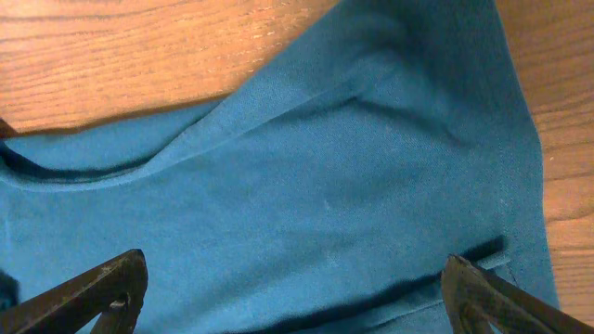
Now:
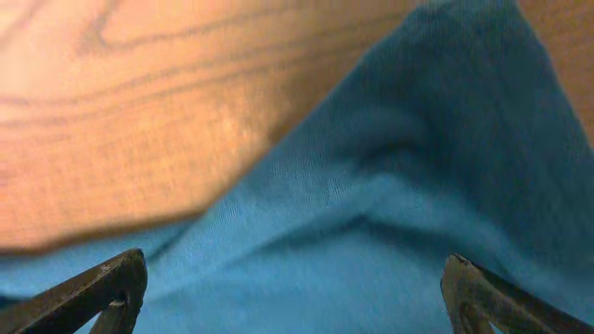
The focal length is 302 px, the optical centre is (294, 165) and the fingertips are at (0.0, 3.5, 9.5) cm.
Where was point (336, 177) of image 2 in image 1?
[338, 64]
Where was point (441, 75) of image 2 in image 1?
out of view
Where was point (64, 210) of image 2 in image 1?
[106, 96]
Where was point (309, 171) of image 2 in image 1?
[318, 60]
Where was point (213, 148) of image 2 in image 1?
[242, 45]
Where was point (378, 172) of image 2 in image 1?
[368, 62]
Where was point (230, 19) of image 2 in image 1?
out of view
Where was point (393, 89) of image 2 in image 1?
[385, 2]
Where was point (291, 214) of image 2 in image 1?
[301, 94]
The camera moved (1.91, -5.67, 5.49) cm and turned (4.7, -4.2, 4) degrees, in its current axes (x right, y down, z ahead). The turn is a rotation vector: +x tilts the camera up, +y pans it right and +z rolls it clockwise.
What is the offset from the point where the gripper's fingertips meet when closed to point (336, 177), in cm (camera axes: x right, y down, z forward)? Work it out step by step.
Same point in image 1: (338, 64)
Lens distortion: small
Without the rotation = (338, 64) rotated by (-4.7, 4.2, -4) degrees = (353, 86)
Disparity in y = 86 - 177 = -91 px
Pixels from centre = 86 - 165 = -79 px
Depth = (focal length × move down - pixels from centre × move ahead) / disparity = (302 × (-5.67) - (-79) × 5.49) / (-91) = (-1712.34 - (-433.71)) / (-91) = -1278.63 / (-91) = 14.1 cm
Right of the camera = (x - centre x) × depth / focal length = (336 - 294) × 14.1 / 302 = 2.0 cm
Down from the camera = (y - centre y) × depth / focal length = (177 - 165) × 14.1 / 302 = 0.6 cm
Offset = (right, down, depth) - fingertips = (2.0, 0.6, 14.1) - (0.0, 3.5, 9.5) = (2.0, -2.9, 4.6) cm
Is that point where the fingertips would close? no
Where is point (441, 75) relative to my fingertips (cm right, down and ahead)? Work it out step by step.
Same point in image 1: out of view, so can't triangulate
Depth by eye ≈ 12.8 cm
Right of the camera = (x - centre x) × depth / focal length = (441 - 294) × 12.8 / 302 = 6.2 cm
Down from the camera = (y - centre y) × depth / focal length = (75 - 165) × 12.8 / 302 = -3.8 cm
Offset = (right, down, depth) - fingertips = (6.2, -3.8, 12.8) - (0.0, 3.5, 9.5) = (6.2, -7.3, 3.3) cm
Is that point where the fingertips would close? no
